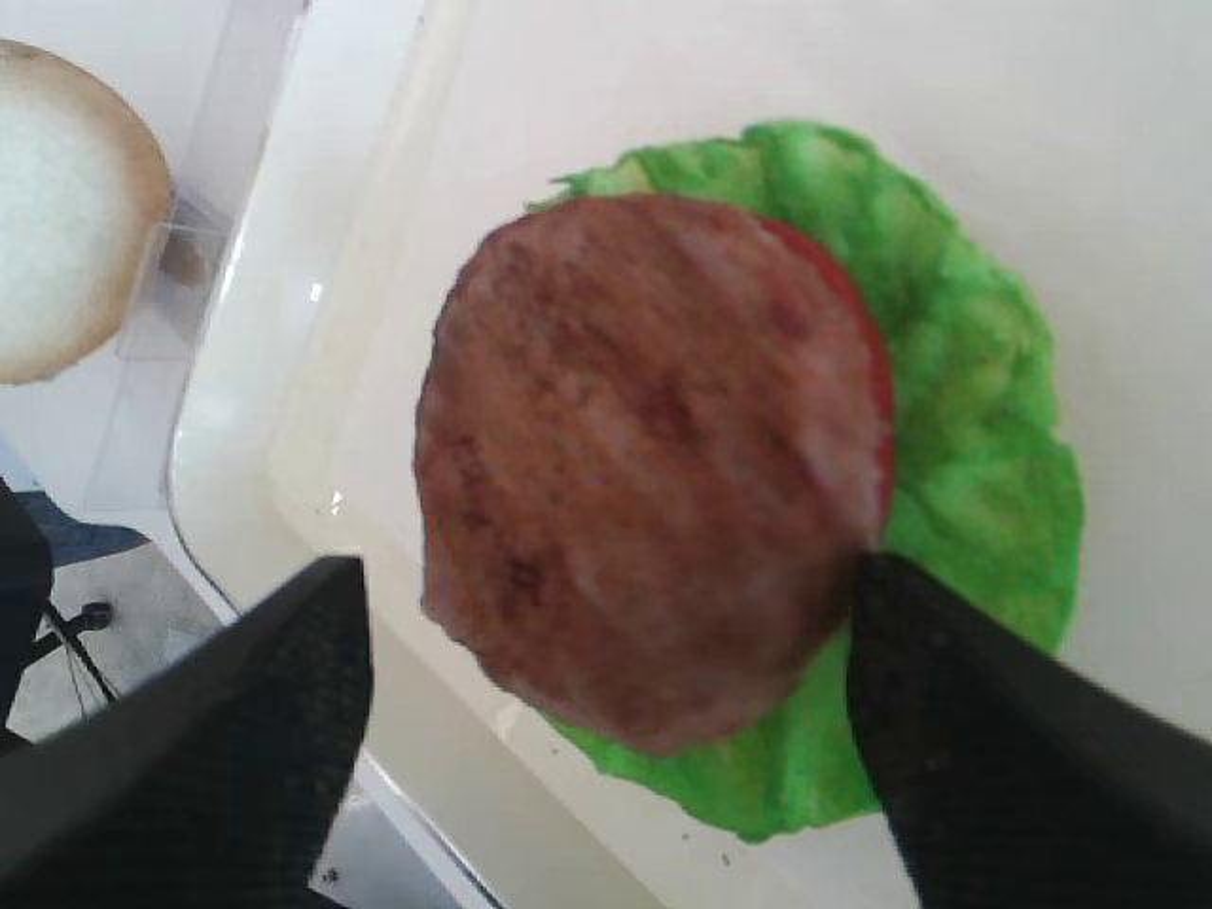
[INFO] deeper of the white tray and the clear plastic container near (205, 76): clear plastic container
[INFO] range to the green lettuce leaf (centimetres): 13.8
